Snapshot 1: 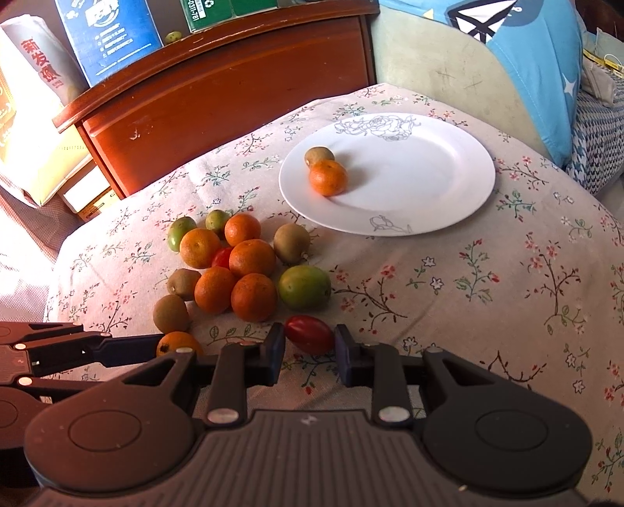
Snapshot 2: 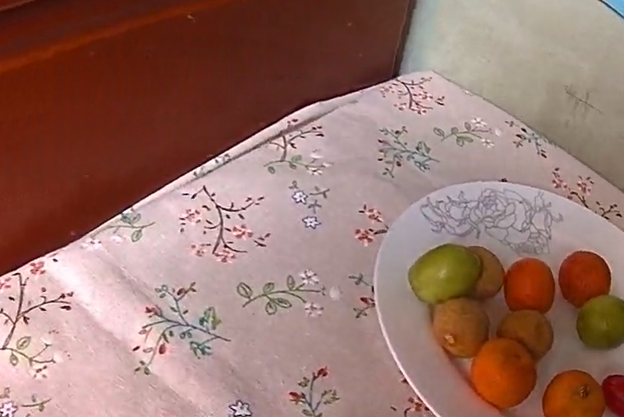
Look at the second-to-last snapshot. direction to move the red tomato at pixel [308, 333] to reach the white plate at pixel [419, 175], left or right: right
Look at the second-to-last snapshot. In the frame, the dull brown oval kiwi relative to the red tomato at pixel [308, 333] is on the left.
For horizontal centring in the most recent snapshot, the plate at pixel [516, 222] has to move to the left.
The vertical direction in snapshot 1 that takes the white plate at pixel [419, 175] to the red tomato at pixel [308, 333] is down.
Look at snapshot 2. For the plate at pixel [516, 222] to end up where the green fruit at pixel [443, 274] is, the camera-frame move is 0.072m to the left, 0.034m down and 0.064m back.
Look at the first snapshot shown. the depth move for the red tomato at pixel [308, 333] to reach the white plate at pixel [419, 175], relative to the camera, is farther
